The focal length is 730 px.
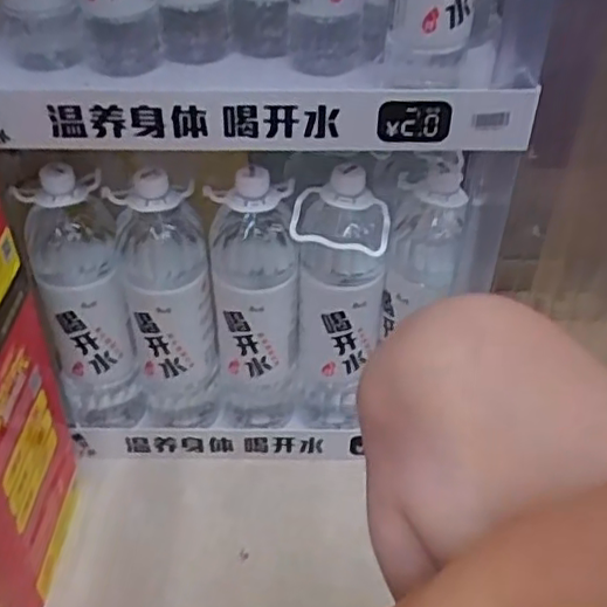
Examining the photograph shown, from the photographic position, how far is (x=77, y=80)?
65.1 cm

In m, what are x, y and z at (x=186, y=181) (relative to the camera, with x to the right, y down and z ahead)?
(-0.119, -0.124, 0.742)

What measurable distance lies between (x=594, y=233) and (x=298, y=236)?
307 mm

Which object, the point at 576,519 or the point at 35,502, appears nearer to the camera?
the point at 576,519

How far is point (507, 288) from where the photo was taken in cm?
109.0

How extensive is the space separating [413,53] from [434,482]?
35.7 centimetres

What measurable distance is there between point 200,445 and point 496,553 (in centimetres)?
58.1

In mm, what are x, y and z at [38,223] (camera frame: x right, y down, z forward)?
(-257, -77, 705)

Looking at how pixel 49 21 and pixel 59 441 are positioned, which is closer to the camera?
pixel 49 21

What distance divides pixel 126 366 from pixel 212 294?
0.142 meters

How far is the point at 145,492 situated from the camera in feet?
2.737

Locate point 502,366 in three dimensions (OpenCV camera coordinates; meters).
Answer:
(0.103, 0.033, 0.380)

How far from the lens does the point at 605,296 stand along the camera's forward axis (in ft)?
2.686

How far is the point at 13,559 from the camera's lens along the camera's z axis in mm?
648

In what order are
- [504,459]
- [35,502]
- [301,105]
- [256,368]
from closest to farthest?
[504,459] → [301,105] → [35,502] → [256,368]

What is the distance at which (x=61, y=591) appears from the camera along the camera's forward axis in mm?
723

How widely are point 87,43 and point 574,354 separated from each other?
0.489 metres

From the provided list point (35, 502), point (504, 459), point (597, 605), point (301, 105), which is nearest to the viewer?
point (597, 605)

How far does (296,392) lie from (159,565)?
0.839ft

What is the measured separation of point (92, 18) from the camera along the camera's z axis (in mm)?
625

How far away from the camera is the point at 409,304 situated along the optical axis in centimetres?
76.3

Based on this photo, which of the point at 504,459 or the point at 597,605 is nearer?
the point at 597,605

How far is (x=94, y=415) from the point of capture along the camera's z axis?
85.6cm
